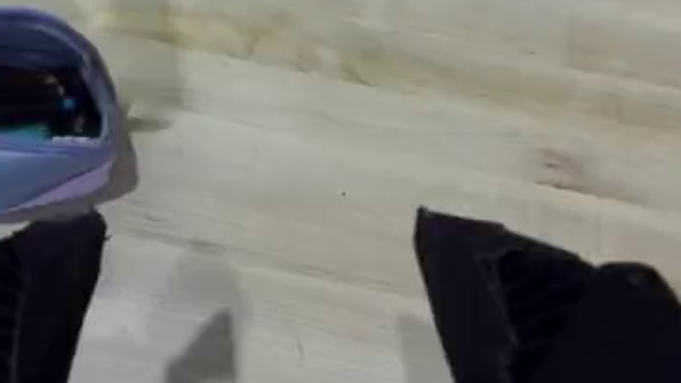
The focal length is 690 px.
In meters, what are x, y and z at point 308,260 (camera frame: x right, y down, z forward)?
(-0.021, 0.043, 0.432)

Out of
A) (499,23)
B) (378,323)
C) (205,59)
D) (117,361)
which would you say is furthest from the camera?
(499,23)

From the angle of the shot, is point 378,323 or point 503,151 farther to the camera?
point 503,151

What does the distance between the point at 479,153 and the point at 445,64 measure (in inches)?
2.66

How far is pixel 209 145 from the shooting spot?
1.458 feet

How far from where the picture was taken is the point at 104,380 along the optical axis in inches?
15.44

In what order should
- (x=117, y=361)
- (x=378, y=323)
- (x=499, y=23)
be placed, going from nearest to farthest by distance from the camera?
1. (x=117, y=361)
2. (x=378, y=323)
3. (x=499, y=23)

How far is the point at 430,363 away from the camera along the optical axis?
42.5 centimetres

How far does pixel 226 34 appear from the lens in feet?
1.543

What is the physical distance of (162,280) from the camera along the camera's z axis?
1.358 ft

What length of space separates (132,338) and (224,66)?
0.623 feet

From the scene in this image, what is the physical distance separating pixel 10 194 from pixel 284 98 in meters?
0.186

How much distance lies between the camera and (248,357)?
409 mm

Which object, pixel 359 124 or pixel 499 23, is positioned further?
pixel 499 23

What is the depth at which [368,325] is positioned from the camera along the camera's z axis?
0.426 m

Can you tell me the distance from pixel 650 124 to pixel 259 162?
0.879 feet

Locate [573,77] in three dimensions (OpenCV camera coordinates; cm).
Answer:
(16.0, -8.0, 49.9)

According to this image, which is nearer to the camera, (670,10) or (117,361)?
(117,361)

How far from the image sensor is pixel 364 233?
1.452 ft

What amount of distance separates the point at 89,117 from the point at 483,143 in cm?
25.8

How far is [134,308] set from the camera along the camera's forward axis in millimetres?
407

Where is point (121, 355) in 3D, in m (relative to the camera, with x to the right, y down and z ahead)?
(-0.130, 0.098, 0.398)

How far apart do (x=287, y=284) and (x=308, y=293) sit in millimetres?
14
